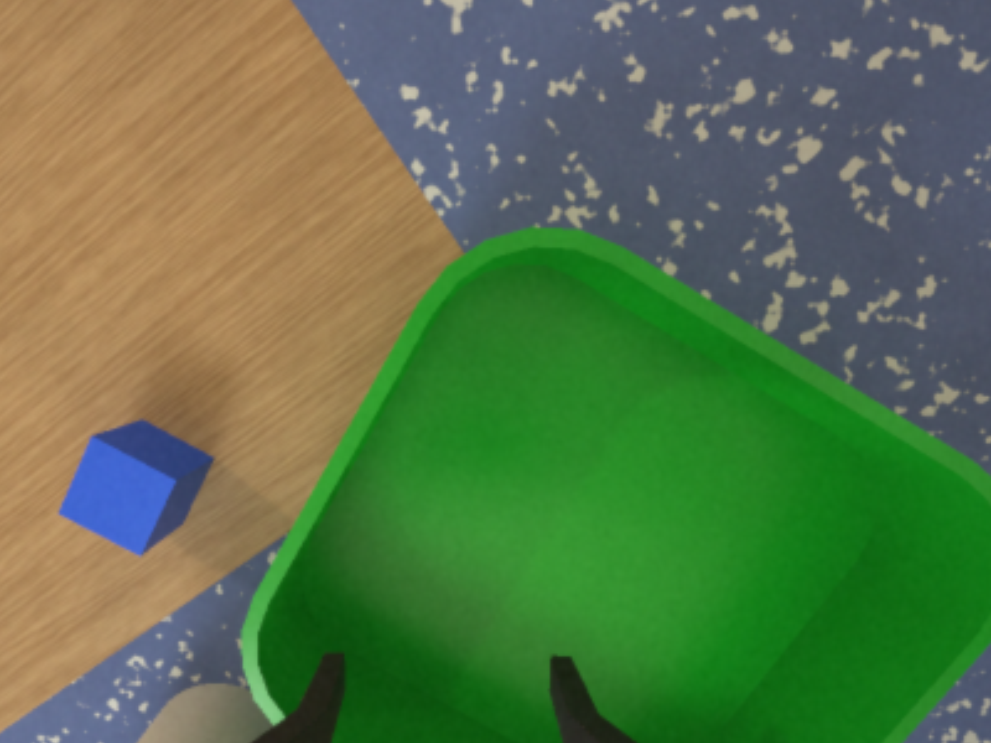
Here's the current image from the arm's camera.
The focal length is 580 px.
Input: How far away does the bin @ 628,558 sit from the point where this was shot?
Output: 27.0 centimetres
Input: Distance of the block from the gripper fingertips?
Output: 14.9 centimetres
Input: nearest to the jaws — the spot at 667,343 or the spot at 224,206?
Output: The spot at 667,343
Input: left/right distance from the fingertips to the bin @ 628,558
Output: Right 8.5 centimetres
